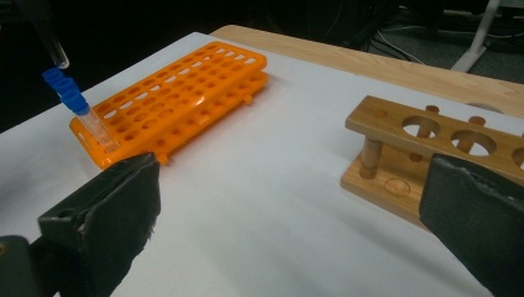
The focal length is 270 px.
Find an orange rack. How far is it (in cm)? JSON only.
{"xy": [158, 113], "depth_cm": 31.1}
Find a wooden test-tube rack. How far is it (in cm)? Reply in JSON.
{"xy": [384, 176], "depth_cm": 23.8}
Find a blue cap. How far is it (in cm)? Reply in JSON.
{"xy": [72, 98], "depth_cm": 23.1}
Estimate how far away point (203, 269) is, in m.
0.223
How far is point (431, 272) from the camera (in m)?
0.192
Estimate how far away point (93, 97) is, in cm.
47.3
